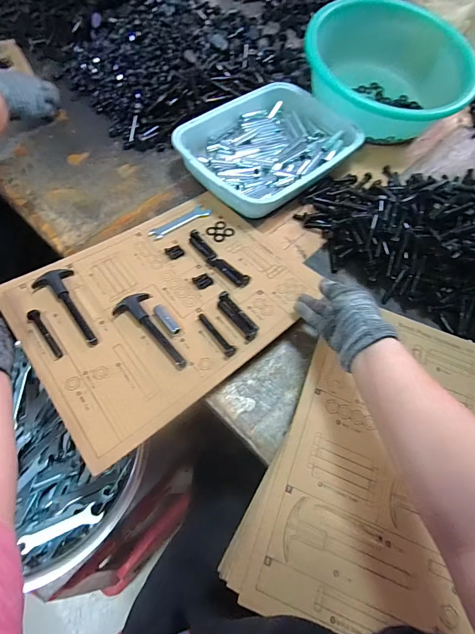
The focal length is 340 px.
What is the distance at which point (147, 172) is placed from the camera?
0.634 m

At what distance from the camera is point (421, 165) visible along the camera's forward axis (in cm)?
72.2

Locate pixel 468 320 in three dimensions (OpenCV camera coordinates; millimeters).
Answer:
(345, 6, 502)

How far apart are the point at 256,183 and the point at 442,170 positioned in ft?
1.417

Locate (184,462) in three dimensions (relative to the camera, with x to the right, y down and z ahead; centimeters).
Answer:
(-9.5, 26.1, 60.4)

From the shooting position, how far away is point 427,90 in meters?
0.765

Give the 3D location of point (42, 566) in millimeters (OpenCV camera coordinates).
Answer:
(-260, 332, 449)

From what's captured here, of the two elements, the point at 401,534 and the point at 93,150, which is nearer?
the point at 401,534

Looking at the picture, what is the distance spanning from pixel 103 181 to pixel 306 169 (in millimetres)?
375

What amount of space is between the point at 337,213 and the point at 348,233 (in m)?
0.053

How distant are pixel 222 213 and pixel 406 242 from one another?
0.979ft

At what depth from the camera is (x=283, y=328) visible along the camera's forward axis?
453 mm

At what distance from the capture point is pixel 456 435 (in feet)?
0.846

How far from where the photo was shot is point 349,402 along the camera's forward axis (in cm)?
41.5

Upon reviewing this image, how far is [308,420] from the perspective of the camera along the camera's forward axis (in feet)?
1.312

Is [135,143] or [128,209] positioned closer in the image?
[128,209]

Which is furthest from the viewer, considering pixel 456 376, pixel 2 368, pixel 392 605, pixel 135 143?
pixel 135 143

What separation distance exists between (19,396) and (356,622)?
54.9 cm

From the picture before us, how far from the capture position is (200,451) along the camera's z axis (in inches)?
23.76

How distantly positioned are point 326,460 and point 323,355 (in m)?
0.127

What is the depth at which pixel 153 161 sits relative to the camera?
2.144 ft

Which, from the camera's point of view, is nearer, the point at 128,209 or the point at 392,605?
the point at 392,605

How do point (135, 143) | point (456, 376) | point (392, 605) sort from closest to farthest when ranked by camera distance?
point (392, 605) → point (456, 376) → point (135, 143)
